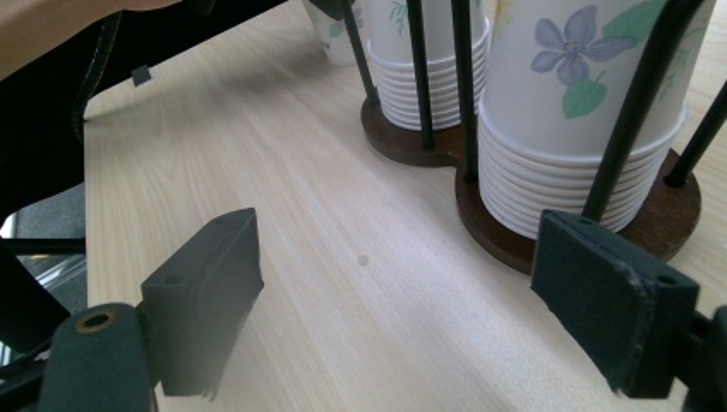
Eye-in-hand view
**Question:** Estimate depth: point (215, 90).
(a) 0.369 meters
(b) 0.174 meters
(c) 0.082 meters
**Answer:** a

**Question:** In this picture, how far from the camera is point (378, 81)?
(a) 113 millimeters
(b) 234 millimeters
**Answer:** b

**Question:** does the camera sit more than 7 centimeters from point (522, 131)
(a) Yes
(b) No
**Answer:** a

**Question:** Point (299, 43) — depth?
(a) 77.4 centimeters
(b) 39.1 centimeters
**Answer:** b

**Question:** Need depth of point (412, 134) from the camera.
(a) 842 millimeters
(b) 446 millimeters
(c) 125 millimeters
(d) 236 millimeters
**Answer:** d

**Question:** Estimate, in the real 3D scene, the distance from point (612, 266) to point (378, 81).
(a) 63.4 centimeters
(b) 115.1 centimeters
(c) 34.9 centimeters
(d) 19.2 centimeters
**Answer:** d

